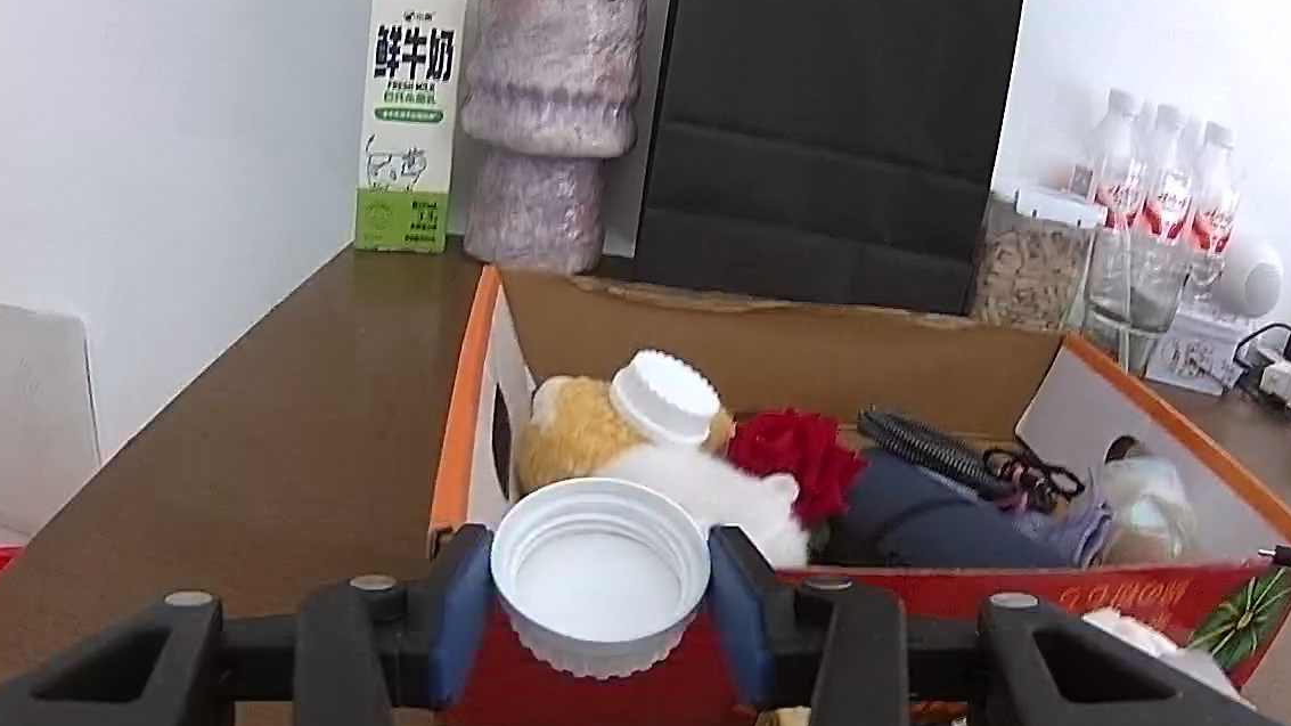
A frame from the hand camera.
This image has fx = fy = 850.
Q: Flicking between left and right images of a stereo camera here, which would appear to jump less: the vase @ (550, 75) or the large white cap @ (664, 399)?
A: the vase
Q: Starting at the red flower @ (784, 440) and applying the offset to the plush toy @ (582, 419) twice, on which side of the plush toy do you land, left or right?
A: left
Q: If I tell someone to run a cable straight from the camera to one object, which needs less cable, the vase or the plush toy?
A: the plush toy
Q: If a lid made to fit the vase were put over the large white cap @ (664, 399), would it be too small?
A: no
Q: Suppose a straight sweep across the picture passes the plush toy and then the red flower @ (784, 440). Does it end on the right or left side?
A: right
